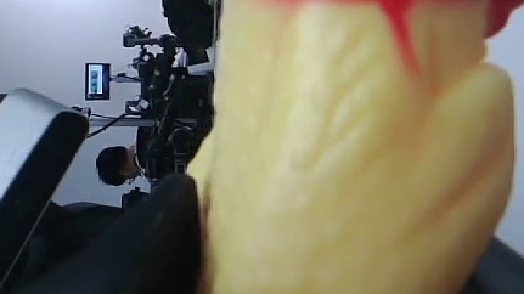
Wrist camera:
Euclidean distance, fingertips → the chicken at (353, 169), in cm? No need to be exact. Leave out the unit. 5
